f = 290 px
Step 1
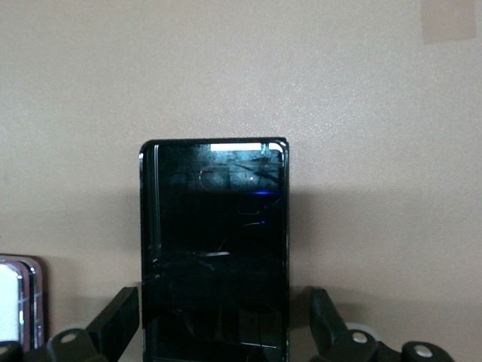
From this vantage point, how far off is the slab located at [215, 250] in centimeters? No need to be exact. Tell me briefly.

It's about 13 cm away.

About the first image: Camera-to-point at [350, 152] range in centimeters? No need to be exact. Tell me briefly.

The camera is 14 cm from the point at [350, 152].

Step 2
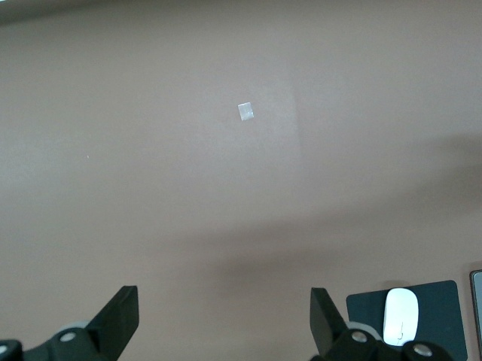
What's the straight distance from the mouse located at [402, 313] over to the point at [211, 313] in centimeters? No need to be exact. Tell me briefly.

They're about 36 cm apart.

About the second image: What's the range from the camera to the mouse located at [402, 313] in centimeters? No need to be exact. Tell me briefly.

Close to 53 cm.

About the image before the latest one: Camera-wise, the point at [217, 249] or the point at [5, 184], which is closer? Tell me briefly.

The point at [217, 249], by the look of it.

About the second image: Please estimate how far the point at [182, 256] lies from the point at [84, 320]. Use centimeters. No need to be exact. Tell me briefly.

They're about 25 cm apart.

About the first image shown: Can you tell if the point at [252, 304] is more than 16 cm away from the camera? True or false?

False

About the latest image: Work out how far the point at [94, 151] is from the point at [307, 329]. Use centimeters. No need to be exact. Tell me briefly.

roughly 54 cm

